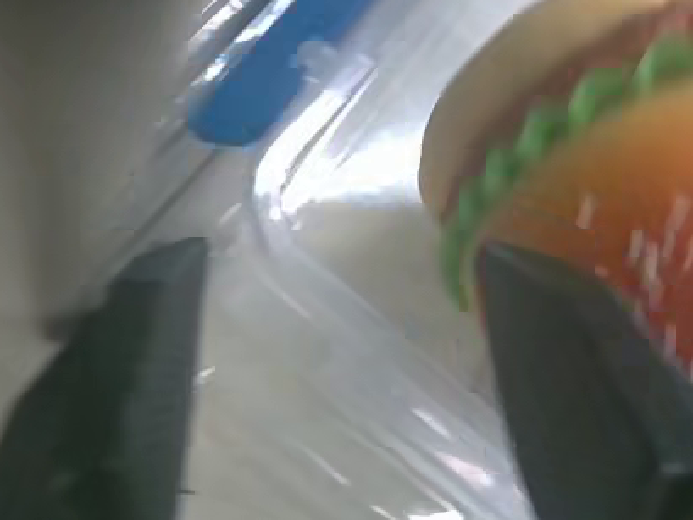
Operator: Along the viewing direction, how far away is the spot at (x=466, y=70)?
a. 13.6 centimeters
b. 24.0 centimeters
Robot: a.
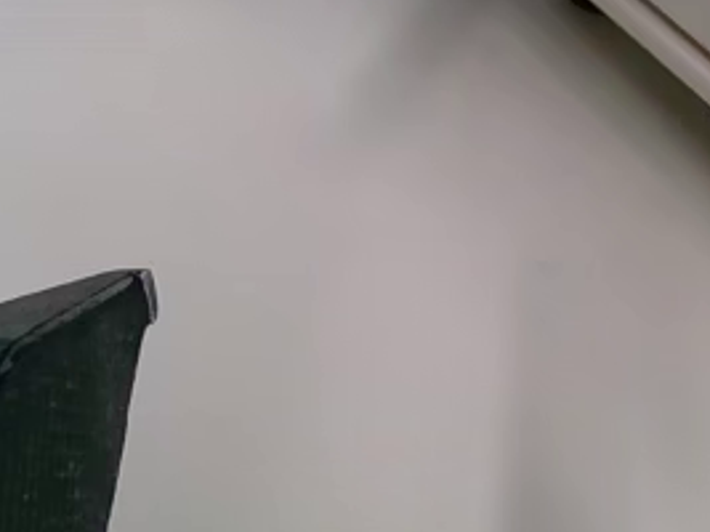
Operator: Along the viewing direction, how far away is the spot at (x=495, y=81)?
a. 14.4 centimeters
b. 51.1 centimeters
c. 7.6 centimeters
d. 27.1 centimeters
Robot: d.
